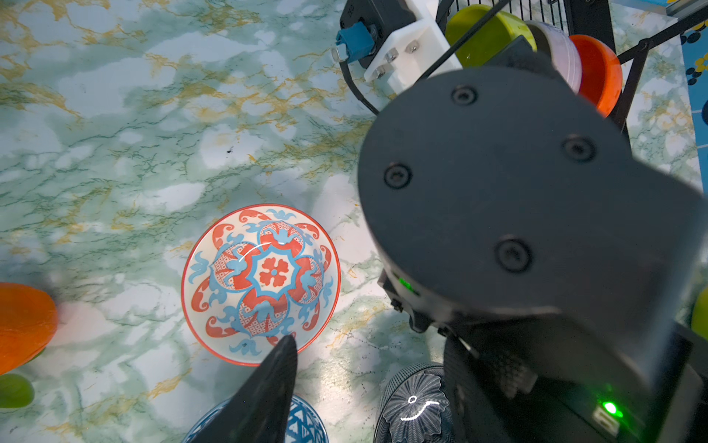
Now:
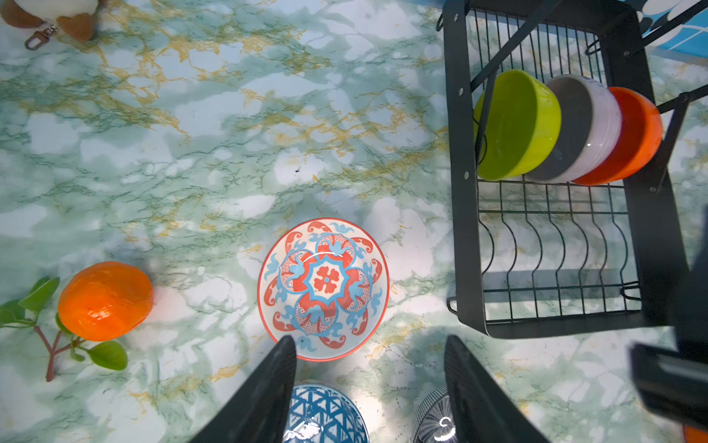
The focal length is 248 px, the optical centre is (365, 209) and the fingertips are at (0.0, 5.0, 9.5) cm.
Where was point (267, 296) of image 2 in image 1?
[195, 301]
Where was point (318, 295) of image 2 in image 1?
[265, 289]
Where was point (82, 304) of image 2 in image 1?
out of view
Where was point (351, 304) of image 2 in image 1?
[303, 295]
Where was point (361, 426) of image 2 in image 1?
[318, 424]
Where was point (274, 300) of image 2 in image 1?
[206, 304]
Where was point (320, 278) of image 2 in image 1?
[267, 271]
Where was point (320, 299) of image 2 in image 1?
[269, 294]
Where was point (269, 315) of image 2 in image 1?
[200, 322]
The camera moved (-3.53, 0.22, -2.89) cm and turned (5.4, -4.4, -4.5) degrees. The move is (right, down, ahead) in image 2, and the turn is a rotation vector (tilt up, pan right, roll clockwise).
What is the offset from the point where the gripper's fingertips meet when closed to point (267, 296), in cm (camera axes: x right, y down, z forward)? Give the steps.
Same point in image 1: (195, 301)
Lens distortion: small
With the camera's turn undone = (195, 301) rotated by (-5.4, 4.4, 4.5) degrees = (209, 310)
Parallax in x = 209 - 267 = -58 px
Pixels from centre = 209 - 365 = -156 px
Depth = (focal length * move right - pixels from centre * move ahead) / parallax = (248 * (-3.53) - (-156) * (-2.89)) / (-58) = (-875.44 - 450.84) / (-58) = -1326.28 / (-58) = 22.9 cm
Right of the camera ≈ -9.1 cm
Down from the camera ≈ 7.6 cm
From the fingertips = (right, down, depth) - fingertips = (-9.1, 7.6, 22.9) - (0.0, 5.0, 9.5) = (-9.1, 2.6, 13.4) cm
Is that point where the fingertips would close? no
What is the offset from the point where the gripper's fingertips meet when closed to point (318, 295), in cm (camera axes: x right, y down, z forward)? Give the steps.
Same point in image 1: (265, 289)
Lens distortion: small
With the camera's turn undone = (265, 289) rotated by (-5.4, 4.4, 4.5) degrees = (277, 305)
Parallax in x = 277 - 318 = -41 px
Pixels from centre = 277 - 365 = -88 px
Depth = (focal length * move right - pixels from centre * move ahead) / parallax = (248 * (-3.53) - (-88) * (-2.89)) / (-41) = (-875.44 - 254.32) / (-41) = -1129.76 / (-41) = 27.6 cm
Right of the camera ≈ -5.2 cm
Down from the camera ≈ 9.0 cm
From the fingertips = (right, down, depth) - fingertips = (-5.2, 9.0, 27.6) - (0.0, 5.0, 9.5) = (-5.2, 4.0, 18.1) cm
Is that point where the fingertips would close? no
